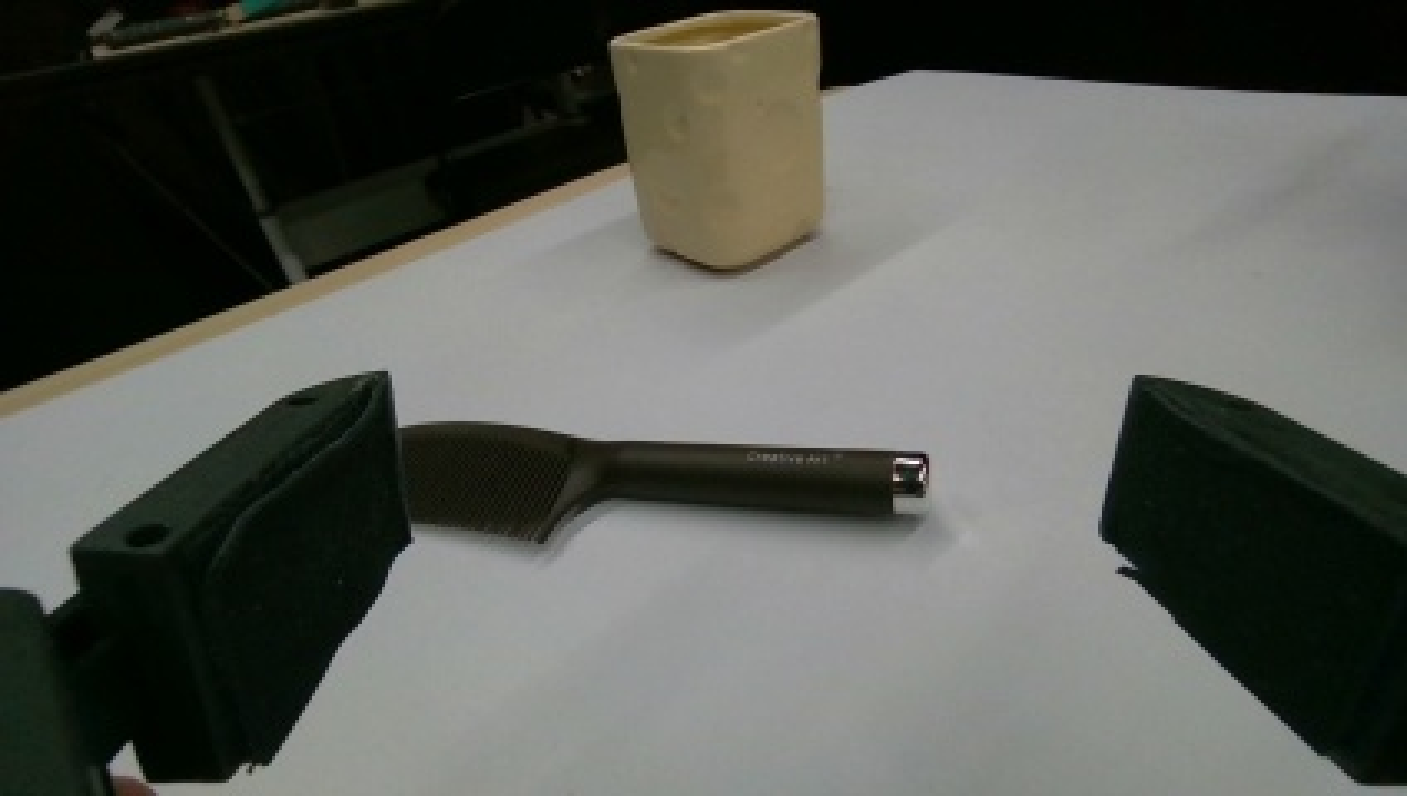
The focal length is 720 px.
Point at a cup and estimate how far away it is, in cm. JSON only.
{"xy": [721, 134], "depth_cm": 32.5}
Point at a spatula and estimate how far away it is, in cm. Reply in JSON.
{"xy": [665, 479], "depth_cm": 23.0}
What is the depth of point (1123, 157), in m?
0.44
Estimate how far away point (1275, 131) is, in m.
0.45
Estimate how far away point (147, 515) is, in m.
0.06
